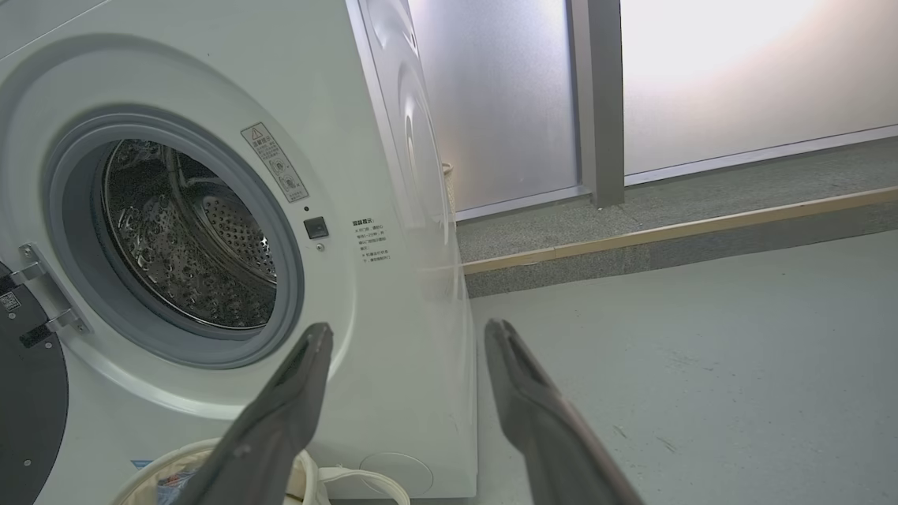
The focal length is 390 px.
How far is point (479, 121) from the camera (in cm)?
125.2
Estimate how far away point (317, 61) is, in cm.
32.2
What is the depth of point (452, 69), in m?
1.189
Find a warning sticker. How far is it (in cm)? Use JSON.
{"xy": [257, 136], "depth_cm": 37.6}
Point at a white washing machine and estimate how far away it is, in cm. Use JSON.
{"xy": [173, 170], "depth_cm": 75.8}
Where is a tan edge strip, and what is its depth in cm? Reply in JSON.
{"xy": [636, 237], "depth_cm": 100.6}
